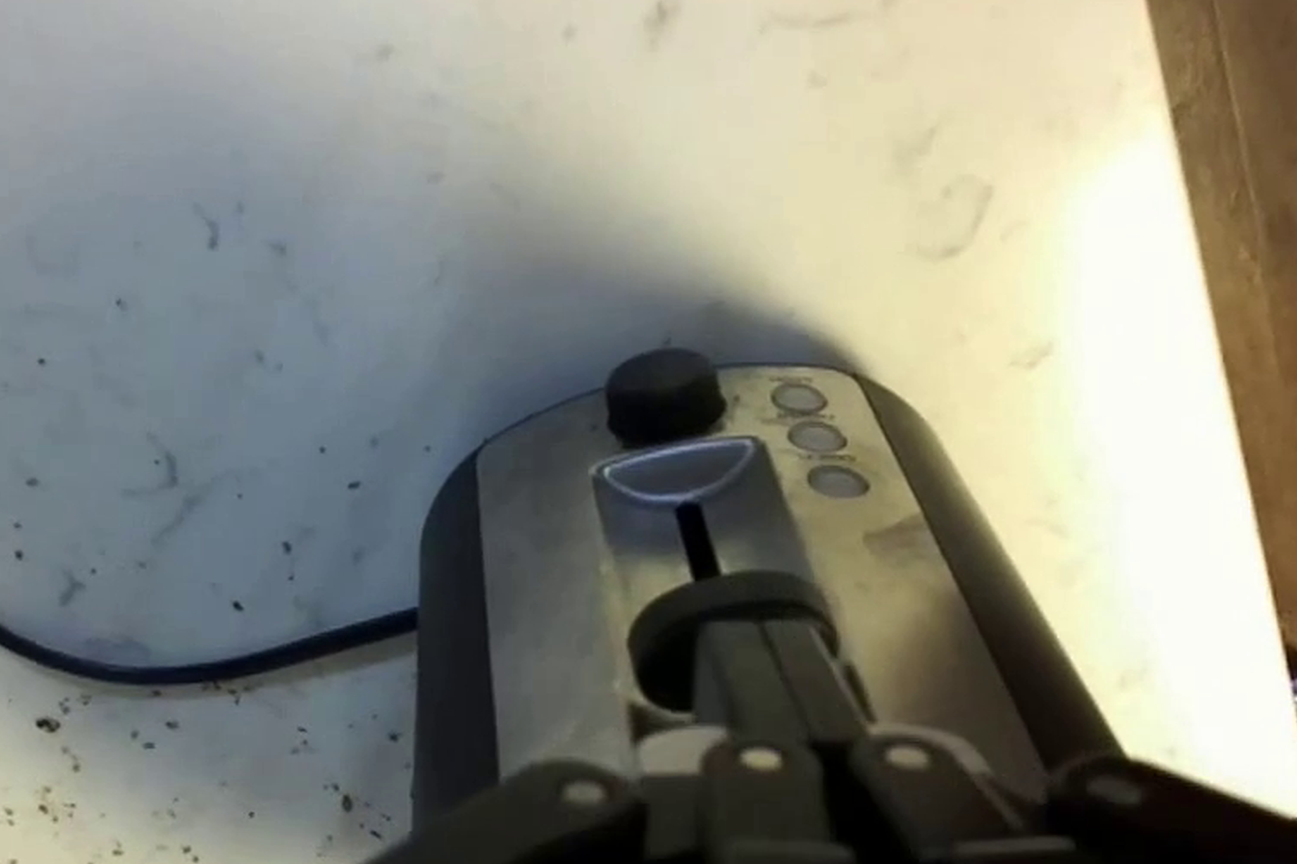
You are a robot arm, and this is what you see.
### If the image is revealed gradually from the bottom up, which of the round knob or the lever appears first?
the lever

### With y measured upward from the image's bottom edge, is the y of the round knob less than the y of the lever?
no

